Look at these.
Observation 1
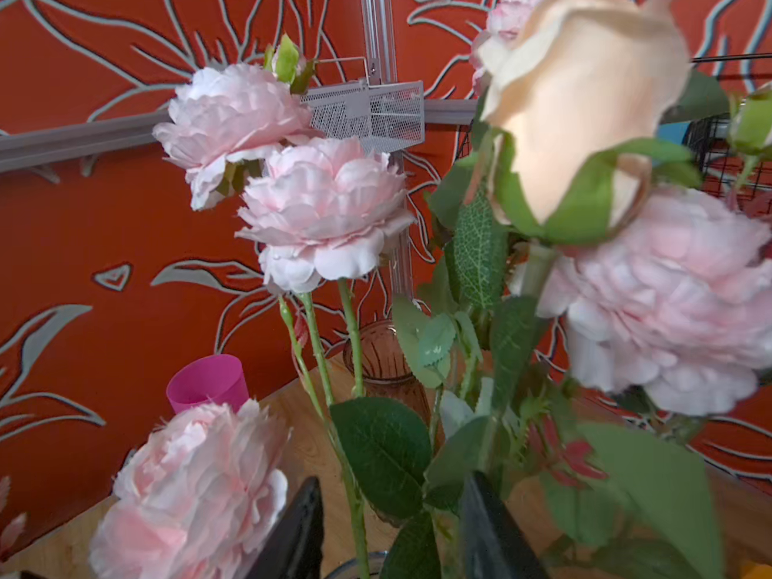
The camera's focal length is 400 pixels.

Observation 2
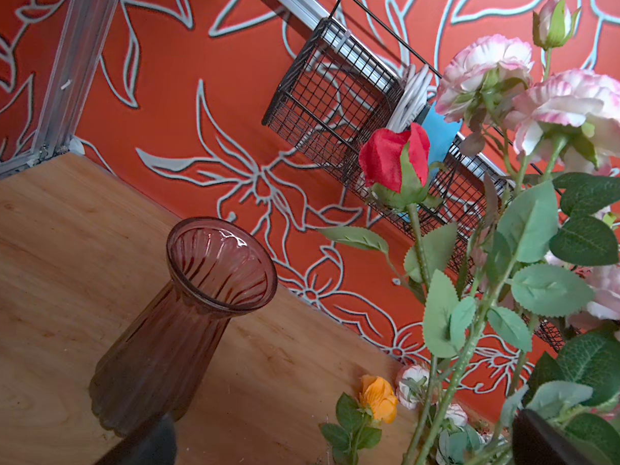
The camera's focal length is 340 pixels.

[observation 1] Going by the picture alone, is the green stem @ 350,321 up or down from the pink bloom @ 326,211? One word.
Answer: down
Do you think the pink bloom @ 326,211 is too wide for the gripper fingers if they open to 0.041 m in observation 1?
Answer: yes
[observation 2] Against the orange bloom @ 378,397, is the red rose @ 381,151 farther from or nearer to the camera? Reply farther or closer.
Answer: closer
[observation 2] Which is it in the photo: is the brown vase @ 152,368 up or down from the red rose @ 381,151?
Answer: down
